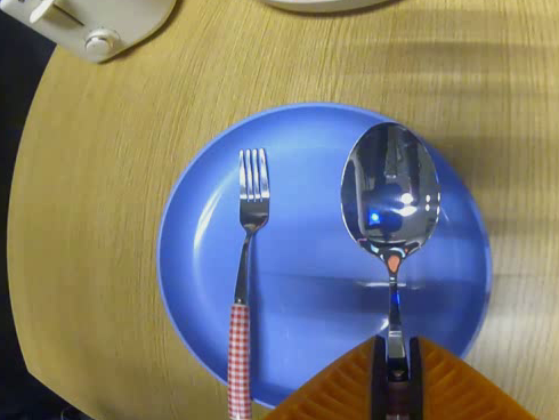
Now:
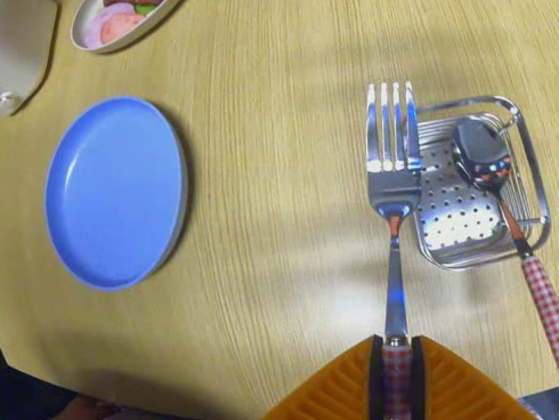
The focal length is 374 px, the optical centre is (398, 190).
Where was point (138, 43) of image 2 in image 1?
[362, 15]
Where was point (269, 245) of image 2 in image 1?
[555, 378]
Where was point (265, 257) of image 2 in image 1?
[543, 389]
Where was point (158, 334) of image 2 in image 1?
out of view
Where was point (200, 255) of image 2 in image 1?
hidden
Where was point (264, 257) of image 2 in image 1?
[542, 389]
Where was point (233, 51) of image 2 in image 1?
[545, 89]
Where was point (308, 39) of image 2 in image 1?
out of view
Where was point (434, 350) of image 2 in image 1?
on the gripper
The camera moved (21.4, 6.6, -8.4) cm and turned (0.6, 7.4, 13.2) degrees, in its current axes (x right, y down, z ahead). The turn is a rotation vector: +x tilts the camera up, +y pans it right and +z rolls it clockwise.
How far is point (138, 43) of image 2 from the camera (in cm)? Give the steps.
Same point in image 1: (362, 15)
Lens distortion: too large to triangulate
Depth by eye ~ 33.4 cm
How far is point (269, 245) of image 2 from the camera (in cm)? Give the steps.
Same point in image 1: (555, 378)
Lens distortion: too large to triangulate
Depth by eye ~ 29.7 cm
